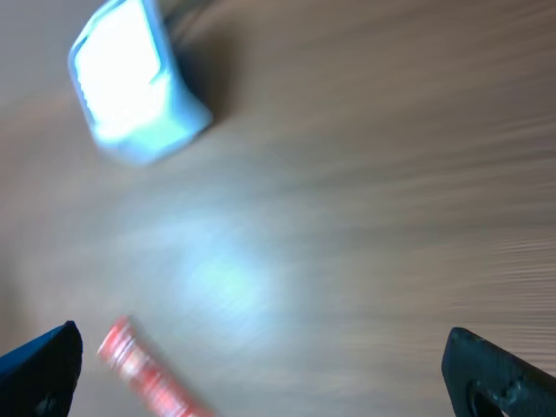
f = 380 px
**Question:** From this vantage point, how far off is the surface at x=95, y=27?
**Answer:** 13.5 in

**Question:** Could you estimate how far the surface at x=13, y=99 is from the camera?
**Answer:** 22.0 in

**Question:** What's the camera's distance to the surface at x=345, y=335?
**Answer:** 10.8 in

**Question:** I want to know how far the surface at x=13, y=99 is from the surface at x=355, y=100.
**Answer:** 21.3 in

